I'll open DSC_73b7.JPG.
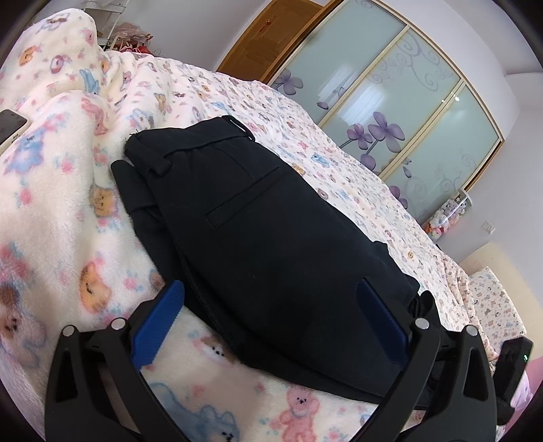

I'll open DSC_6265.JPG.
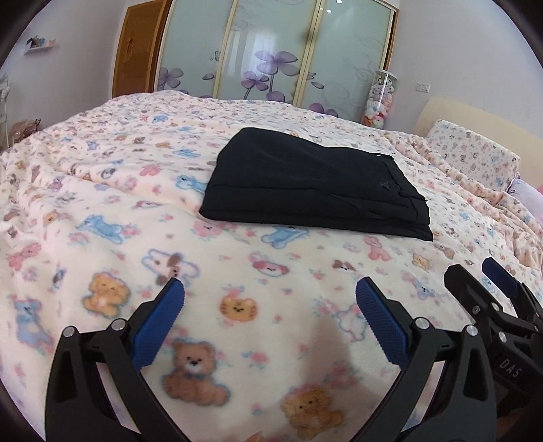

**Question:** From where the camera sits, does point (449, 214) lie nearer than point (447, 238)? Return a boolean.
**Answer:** false

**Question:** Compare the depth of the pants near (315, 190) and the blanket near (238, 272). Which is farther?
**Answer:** the pants

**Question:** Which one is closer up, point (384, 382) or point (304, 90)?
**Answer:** point (384, 382)

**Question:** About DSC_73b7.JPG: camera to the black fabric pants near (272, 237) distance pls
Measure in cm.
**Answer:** 15.2 centimetres

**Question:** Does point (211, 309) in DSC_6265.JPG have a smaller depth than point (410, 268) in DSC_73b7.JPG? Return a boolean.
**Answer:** true

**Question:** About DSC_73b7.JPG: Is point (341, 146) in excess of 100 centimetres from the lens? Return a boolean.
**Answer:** true

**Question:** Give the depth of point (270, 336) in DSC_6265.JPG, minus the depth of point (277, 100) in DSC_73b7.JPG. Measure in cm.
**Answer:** -60.0 centimetres

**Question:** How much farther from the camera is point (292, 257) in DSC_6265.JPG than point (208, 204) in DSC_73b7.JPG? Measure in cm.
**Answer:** 4.0 centimetres

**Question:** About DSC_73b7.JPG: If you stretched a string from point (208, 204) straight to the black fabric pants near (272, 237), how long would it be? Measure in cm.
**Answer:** 5.1 centimetres

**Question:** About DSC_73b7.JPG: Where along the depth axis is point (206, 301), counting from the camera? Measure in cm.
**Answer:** 10.3 centimetres

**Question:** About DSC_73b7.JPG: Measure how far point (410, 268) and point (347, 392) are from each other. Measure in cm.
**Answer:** 48.5 centimetres

